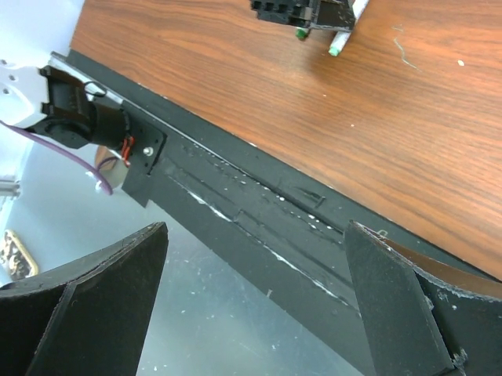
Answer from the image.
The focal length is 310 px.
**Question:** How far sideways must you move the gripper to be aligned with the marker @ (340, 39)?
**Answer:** 9 centimetres to the right

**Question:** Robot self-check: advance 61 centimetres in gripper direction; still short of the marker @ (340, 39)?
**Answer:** no

